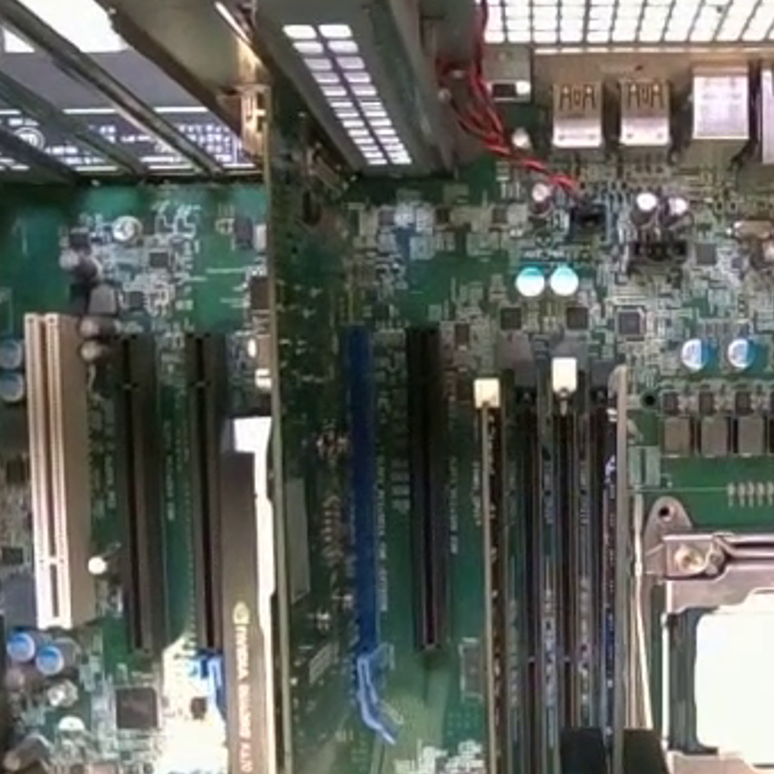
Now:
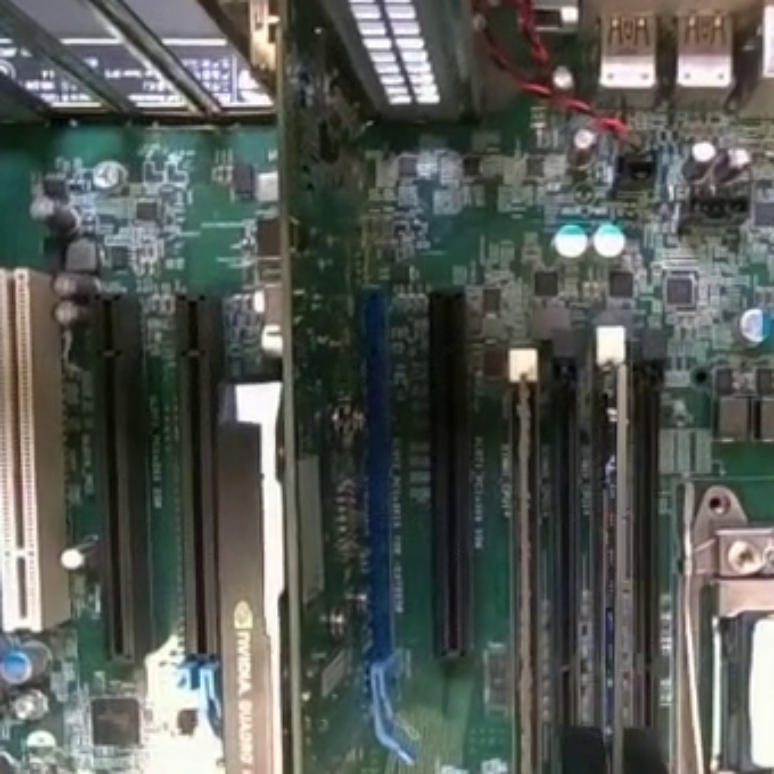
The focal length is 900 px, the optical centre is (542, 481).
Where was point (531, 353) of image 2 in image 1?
[494, 383]
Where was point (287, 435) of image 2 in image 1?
[276, 462]
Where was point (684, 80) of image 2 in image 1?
[627, 140]
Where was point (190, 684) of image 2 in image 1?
[200, 674]
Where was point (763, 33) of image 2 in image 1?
[693, 100]
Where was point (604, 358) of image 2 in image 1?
[559, 386]
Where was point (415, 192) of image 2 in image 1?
[394, 239]
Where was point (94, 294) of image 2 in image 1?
[114, 335]
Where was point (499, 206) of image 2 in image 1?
[468, 250]
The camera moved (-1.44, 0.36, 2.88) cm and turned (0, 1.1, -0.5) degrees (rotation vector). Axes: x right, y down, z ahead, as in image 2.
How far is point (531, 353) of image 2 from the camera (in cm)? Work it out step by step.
Same point in image 1: (494, 383)
Lens distortion: small
With the camera's turn undone = (494, 383) rotated by (0, -1.1, 0.5) degrees = (478, 382)
Parallax in x = 478 - 531 = -53 px
Pixels from centre = 478 - 542 = -64 px
Depth = (focal length · move right - pixels from centre · move ahead) / parallax = (900 · (-1.44) - (-64) · 2.88) / (-53) = (-1296 - (-184.32)) / (-53) = -1111.68 / (-53) = 21.0 cm
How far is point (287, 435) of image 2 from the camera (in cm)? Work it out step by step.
Same point in image 1: (276, 462)
Lens distortion: small
With the camera's turn undone = (276, 462) rotated by (0, -1.1, 0.5) degrees = (257, 459)
Parallax in x = 257 - 287 = -30 px
Pixels from centre = 257 - 542 = -285 px
Depth = (focal length · move right - pixels from centre · move ahead) / parallax = (900 · (-1.44) - (-285) · 2.88) / (-30) = (-1296 - (-820.8)) / (-30) = -475.2 / (-30) = 15.8 cm
